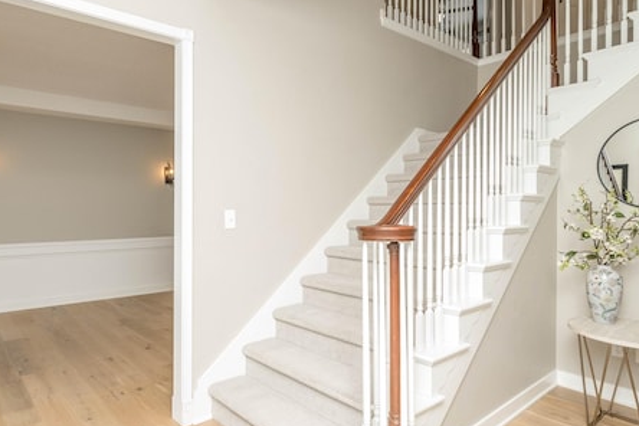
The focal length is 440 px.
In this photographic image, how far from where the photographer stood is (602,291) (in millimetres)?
2805

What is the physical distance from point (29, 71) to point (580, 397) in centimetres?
543

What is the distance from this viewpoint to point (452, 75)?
178 inches

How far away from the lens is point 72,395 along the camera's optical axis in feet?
9.18

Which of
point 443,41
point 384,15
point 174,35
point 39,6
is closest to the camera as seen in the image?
point 39,6

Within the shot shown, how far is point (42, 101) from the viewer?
15.5 feet

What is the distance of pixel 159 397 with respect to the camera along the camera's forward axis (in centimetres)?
279

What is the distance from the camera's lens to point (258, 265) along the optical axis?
2.84m

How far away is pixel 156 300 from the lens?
221 inches

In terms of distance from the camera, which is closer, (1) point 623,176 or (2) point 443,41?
(1) point 623,176

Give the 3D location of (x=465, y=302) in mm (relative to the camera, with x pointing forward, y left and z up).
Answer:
(2375, -760, -474)

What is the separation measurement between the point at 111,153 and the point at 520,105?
5.03 m

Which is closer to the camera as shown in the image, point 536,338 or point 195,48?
point 195,48

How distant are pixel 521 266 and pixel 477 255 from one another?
0.49 m

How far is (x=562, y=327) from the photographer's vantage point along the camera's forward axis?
3.35 metres

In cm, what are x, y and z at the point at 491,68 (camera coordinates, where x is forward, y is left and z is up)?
(476, -180, 153)

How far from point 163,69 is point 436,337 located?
3.51 m

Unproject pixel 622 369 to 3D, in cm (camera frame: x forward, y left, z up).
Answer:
(301, -195, -101)

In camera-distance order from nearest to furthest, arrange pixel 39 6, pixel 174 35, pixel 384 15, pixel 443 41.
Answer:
pixel 39 6
pixel 174 35
pixel 384 15
pixel 443 41

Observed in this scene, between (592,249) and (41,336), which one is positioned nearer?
(592,249)

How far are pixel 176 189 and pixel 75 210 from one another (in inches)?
150

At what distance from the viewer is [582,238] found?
120 inches

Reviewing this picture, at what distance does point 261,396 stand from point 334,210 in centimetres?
145
